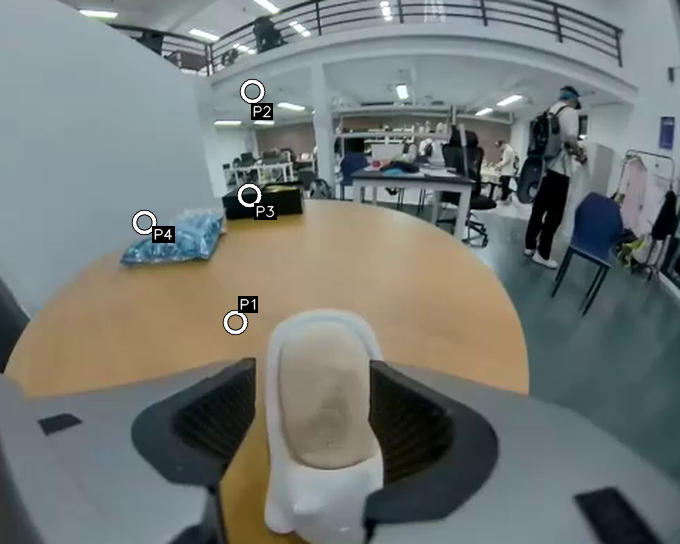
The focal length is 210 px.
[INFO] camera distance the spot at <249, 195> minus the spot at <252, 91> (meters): -2.6
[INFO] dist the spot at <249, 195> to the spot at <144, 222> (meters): 1.6
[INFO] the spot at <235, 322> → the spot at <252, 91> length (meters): 4.8
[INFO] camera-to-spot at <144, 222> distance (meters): 1.4
